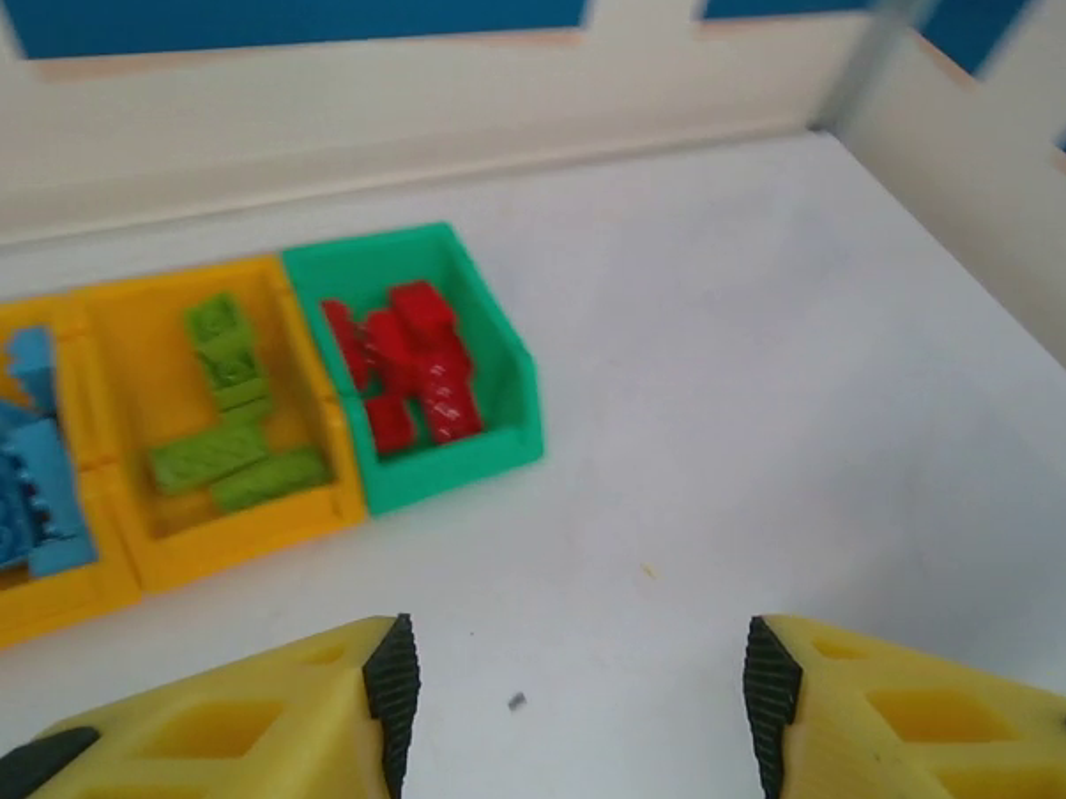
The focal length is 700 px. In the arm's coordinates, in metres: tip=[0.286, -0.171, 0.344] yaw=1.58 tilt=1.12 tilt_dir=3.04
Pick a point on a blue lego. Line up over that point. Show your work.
Blue lego: at (29, 347)
Where the gripper would land: below the image
Offset right in the image ≈ -0.259 m
Offset up in the image ≈ 0.228 m
Image right, in the arm's axes = (cos(yaw), sin(yaw)) = (cos(1.58), sin(1.58)) = (-0.009, 1.000)
Image up, in the arm's axes = (-sin(yaw), cos(yaw)) = (-1.000, -0.009)
Move = offset right × image right + offset up × image up = -0.259 × (-0.009, 1.000) + 0.228 × (-1.000, -0.009) = (-0.226, -0.261) m
Target = tip + move = (0.286, -0.171) + (-0.226, -0.261) = (0.060, -0.432) m
Length of the move = √((-0.226)² + (-0.261)²) = 0.345 m
Lined up before moving (within 0.02 m)? 0.345 ≥ 0.02, so no
